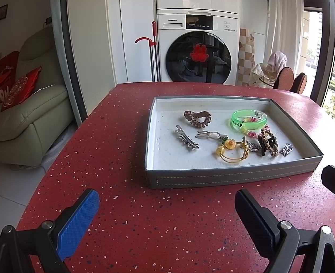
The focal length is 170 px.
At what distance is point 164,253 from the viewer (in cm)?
13.8

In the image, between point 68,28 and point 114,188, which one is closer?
point 114,188

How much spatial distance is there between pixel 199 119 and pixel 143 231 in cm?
23.8

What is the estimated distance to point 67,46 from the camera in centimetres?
79.0

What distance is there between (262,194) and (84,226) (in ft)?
0.690

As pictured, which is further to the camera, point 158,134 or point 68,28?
point 68,28

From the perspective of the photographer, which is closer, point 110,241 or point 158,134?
point 110,241

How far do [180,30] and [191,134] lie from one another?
40.21 inches

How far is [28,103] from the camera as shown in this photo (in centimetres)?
67.5

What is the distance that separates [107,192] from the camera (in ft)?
0.670

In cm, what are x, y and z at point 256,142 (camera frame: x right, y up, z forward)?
(16.0, -0.9, 26.5)

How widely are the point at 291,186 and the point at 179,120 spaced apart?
0.240 meters

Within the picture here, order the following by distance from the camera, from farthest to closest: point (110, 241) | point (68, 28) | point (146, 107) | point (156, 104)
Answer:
point (68, 28) > point (146, 107) > point (156, 104) > point (110, 241)

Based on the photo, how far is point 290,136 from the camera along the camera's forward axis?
0.275 metres

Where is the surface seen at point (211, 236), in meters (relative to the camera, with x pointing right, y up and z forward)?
(0.048, -0.107, 0.150)

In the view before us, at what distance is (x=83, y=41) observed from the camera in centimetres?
78.1

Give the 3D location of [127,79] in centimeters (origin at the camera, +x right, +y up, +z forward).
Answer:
(-31.8, 46.2, 124.7)

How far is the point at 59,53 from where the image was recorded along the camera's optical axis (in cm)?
81.1

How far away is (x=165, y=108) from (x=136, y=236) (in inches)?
10.64

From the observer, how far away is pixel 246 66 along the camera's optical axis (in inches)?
45.93

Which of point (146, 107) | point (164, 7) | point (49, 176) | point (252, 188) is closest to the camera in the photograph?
point (252, 188)

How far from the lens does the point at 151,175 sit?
18.8 centimetres

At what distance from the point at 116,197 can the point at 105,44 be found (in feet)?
3.006
